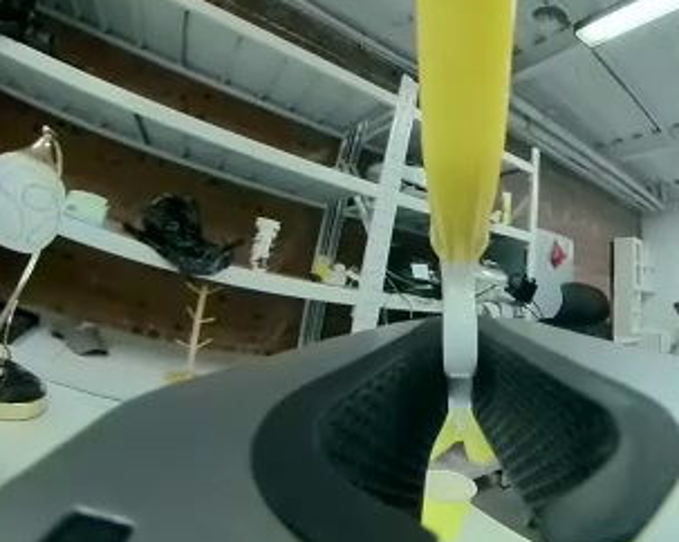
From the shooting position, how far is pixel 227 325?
6.202 ft

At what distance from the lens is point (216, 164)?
5.443ft

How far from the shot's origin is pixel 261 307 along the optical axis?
76.63 inches

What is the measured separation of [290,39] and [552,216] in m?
2.931

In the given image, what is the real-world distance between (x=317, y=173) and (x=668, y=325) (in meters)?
5.009

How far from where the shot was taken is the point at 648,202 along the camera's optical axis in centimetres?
341.4

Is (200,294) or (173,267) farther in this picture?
(200,294)

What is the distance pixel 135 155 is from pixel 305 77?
0.942 meters

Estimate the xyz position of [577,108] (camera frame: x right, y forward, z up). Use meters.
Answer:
(2.268, 2.458, 1.483)

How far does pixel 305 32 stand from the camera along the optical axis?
186.5 centimetres

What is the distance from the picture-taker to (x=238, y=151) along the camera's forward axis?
1165 mm

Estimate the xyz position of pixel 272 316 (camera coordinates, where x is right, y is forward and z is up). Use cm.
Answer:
(-36.1, 197.0, -25.0)

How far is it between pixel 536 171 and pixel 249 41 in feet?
5.801

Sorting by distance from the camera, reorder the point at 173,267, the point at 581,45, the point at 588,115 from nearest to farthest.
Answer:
1. the point at 173,267
2. the point at 581,45
3. the point at 588,115

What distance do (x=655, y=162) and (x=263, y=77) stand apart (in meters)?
4.664

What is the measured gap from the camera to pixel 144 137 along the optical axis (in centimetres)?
149.9

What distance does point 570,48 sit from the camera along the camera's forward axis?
5.073 ft

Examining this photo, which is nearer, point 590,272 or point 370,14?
point 370,14

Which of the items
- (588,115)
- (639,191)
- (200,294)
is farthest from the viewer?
(639,191)

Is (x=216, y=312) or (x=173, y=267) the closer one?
(x=173, y=267)

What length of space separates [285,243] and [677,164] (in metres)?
4.794

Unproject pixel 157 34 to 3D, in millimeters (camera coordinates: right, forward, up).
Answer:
(-928, 1331, 990)

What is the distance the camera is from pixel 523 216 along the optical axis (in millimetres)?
1895
